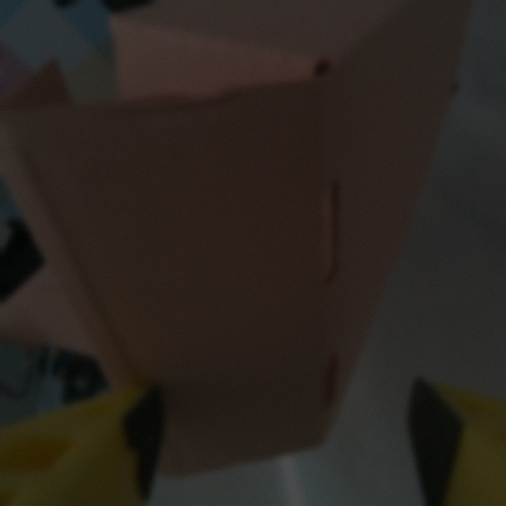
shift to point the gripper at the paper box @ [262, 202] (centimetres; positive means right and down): [0, -5]
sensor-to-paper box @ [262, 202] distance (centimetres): 7
